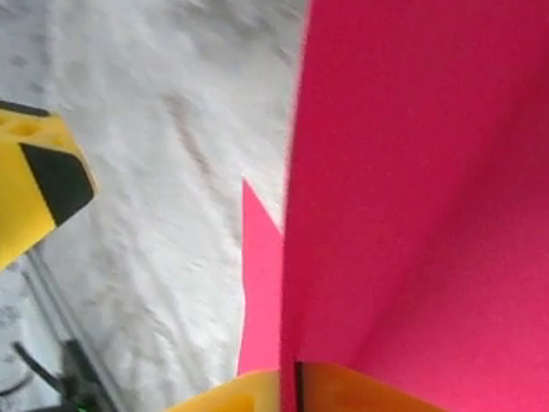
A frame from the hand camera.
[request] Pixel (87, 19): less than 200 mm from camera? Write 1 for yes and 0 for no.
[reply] 0
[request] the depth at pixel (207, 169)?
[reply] around 350 mm
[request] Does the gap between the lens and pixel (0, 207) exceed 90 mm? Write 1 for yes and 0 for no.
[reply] 1
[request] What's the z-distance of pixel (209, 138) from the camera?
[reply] around 345 mm
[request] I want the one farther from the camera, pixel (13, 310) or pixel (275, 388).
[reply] pixel (13, 310)
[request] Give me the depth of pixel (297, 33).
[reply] around 269 mm
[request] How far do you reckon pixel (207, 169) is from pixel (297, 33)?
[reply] around 105 mm
